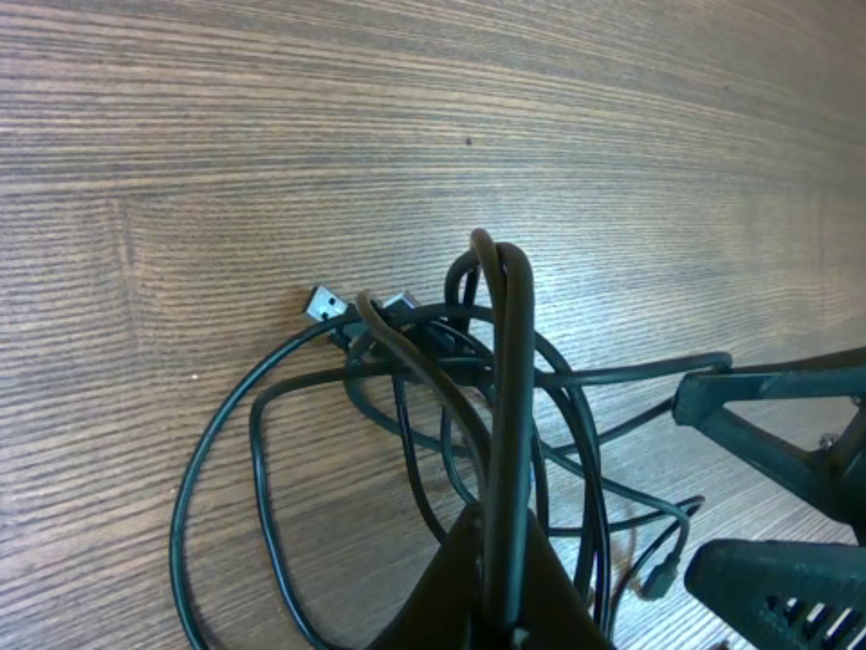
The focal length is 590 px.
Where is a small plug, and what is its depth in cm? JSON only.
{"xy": [657, 584], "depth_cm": 30.8}
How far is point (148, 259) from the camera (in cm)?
16.3
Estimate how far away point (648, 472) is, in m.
0.30
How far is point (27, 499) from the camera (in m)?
0.15
